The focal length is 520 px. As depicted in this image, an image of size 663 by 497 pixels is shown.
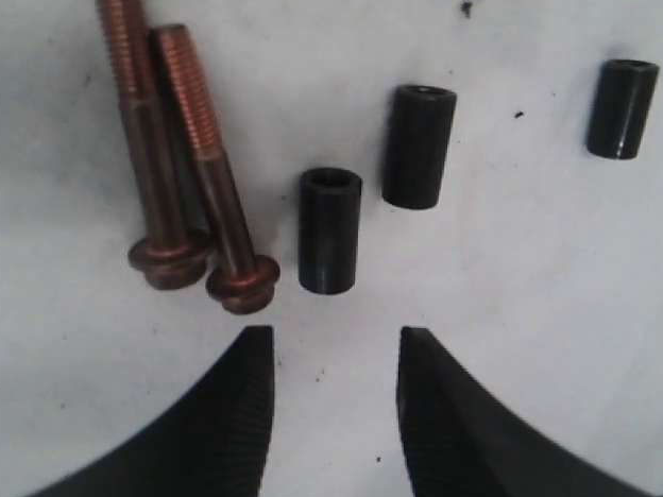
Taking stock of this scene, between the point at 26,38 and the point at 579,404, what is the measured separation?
11.66 inches

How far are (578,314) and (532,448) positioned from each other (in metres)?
0.196

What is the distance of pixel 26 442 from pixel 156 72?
10.4cm

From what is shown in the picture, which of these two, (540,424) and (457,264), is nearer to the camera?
(457,264)

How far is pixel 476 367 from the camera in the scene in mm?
229

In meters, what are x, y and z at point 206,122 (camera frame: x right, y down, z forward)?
(-0.028, -0.028, 0.117)

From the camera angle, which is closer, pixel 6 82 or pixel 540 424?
pixel 6 82

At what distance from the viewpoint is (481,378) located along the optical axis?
234mm

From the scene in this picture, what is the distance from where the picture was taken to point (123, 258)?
0.132m

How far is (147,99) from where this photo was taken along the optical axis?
0.354ft

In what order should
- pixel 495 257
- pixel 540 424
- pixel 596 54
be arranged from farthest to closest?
pixel 540 424 > pixel 495 257 > pixel 596 54

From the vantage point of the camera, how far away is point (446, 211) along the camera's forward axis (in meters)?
0.178

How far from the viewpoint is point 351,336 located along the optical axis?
183 millimetres

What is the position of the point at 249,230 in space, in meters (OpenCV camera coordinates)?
(-0.021, -0.005, 0.136)

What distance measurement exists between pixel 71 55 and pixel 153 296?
6.2 centimetres

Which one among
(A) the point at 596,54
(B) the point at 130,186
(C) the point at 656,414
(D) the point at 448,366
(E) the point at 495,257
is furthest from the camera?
(C) the point at 656,414

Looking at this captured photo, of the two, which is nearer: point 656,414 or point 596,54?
point 596,54

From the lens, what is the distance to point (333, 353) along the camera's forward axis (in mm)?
183

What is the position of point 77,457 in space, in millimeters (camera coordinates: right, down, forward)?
(-72, 59, 152)

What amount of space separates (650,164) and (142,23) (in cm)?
20.9

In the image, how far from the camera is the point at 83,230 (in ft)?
0.406

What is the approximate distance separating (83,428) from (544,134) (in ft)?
0.567

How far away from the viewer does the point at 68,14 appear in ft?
0.339
